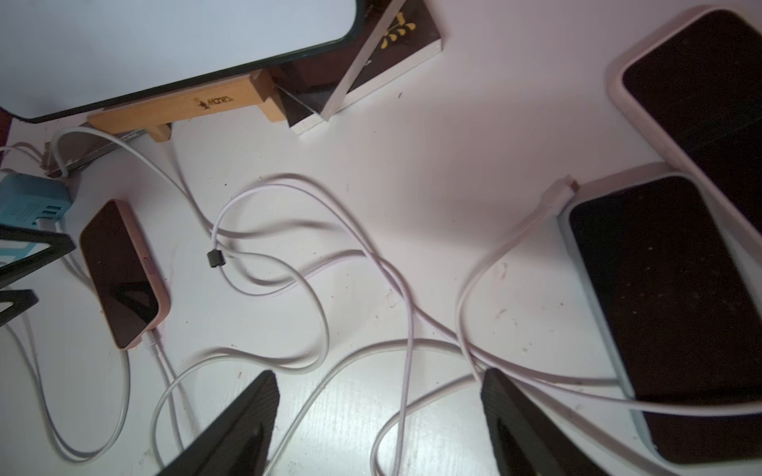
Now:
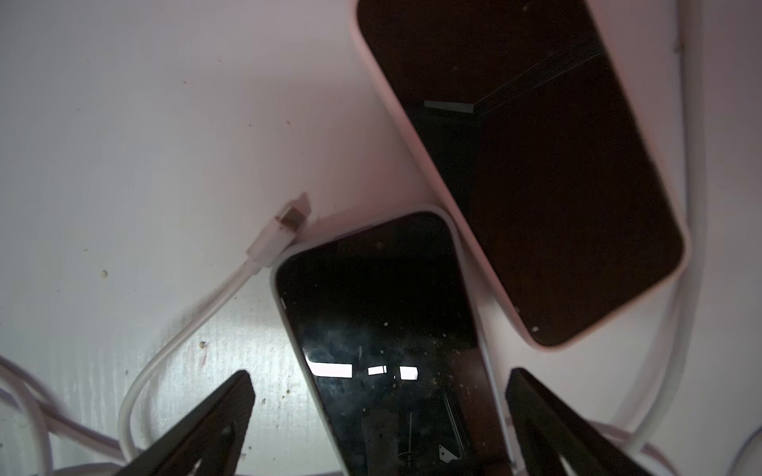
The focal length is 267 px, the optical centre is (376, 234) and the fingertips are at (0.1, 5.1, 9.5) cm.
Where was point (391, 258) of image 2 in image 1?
[650, 206]
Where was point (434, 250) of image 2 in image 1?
[682, 202]
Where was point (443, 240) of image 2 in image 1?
[692, 195]
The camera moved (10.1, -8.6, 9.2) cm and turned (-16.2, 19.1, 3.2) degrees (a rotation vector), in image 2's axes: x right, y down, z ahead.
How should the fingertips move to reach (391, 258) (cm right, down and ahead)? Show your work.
In image 1: (650, 206)
Lens distortion: small
With the camera's turn undone = (650, 206) rotated by (16.2, -19.1, -3.2) degrees = (518, 130)
Shift in y = 130 - 258 = -128 px
Pixels from centre = 130 - 234 = -104 px
Depth = (focal length · move down - pixels from centre · move ahead) / shift = (267 · (-8.6) - (-104) · 9.2) / (-128) = (-2296.2 - (-956.8)) / (-128) = -1339.4 / (-128) = 10.5 cm
Right of the camera = (x - centre x) · depth / focal length = (391 - 376) · 10.5 / 267 = 0.6 cm
Down from the camera = (y - centre y) · depth / focal length = (258 - 234) · 10.5 / 267 = 0.9 cm
Offset = (right, down, depth) - fingertips = (0.6, 0.9, 10.5) - (0.1, 5.1, 9.5) = (0.5, -4.2, 1.0) cm
Between the fingers? no
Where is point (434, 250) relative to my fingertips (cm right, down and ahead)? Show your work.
In image 1: (682, 202)
Lens distortion: small
With the camera's turn undone = (682, 202) rotated by (16.2, -19.1, -3.2) degrees = (538, 127)
Shift in y = 127 - 250 = -123 px
Pixels from centre = 127 - 234 = -107 px
Depth = (focal length · move down - pixels from centre · move ahead) / shift = (267 · (-8.6) - (-107) · 9.2) / (-123) = (-2296.2 - (-984.4)) / (-123) = -1311.8 / (-123) = 10.7 cm
Right of the camera = (x - centre x) · depth / focal length = (434 - 376) · 10.7 / 267 = 2.3 cm
Down from the camera = (y - centre y) · depth / focal length = (250 - 234) · 10.7 / 267 = 0.6 cm
Offset = (right, down, depth) - fingertips = (2.3, 0.6, 10.7) - (0.1, 5.1, 9.5) = (2.2, -4.5, 1.2) cm
Between the fingers? no
